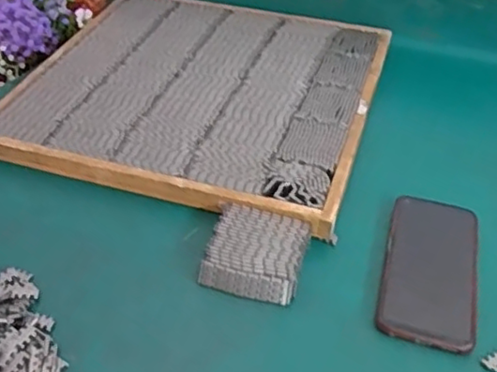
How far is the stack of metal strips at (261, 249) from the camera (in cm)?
56.0
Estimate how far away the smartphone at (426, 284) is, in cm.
55.6
